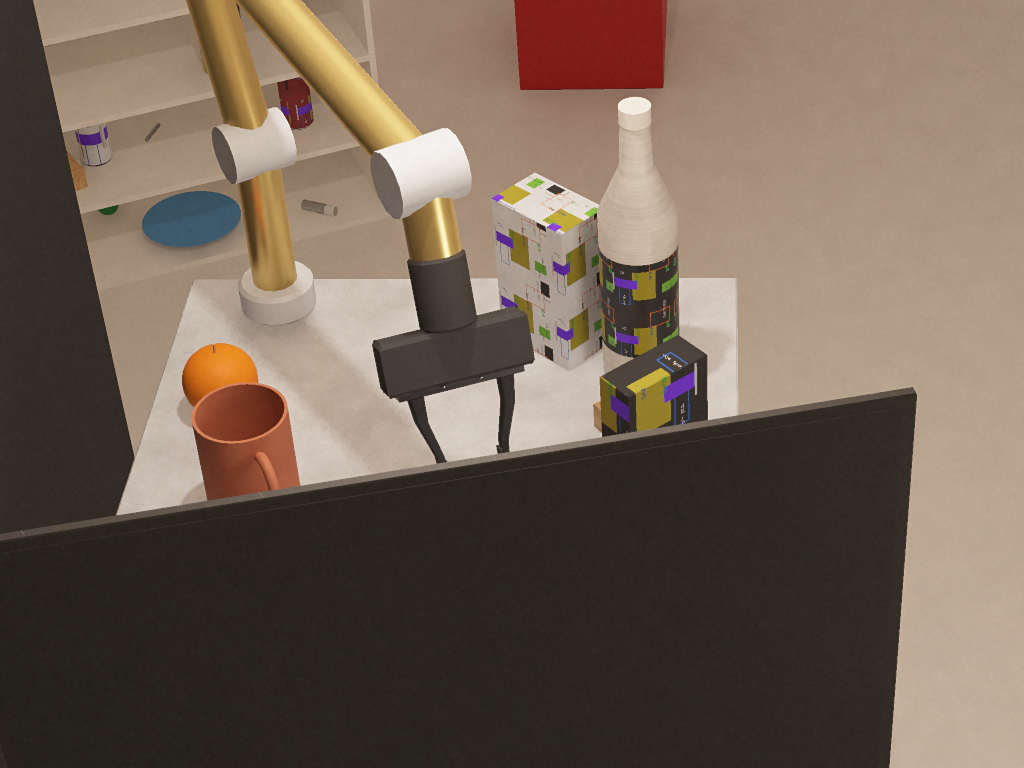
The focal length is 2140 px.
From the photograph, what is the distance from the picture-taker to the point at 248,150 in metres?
2.096

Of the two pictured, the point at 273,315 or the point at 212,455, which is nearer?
the point at 212,455

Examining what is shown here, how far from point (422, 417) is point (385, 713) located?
0.460m

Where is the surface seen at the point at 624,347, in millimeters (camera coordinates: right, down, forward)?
(109, -35, 2076)

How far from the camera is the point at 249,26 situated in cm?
365.7

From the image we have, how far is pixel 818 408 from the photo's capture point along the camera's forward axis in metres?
1.335

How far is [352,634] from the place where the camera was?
4.528ft

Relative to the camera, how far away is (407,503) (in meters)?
1.321

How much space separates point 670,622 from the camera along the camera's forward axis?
4.675 feet

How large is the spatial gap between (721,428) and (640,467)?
0.056 m

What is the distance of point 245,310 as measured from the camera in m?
2.227

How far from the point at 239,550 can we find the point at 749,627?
1.164 feet

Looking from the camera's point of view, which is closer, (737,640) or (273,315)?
(737,640)

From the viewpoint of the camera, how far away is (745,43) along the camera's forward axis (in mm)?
4159

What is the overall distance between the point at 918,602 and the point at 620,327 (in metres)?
1.048

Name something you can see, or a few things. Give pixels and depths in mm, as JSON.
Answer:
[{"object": "box", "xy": [550, 266], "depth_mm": 2069}, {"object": "mug", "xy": [249, 457], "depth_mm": 1923}]

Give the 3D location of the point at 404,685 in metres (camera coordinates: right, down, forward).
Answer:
(-0.071, 0.199, 1.417)

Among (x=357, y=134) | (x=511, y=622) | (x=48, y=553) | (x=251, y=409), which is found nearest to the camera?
(x=48, y=553)
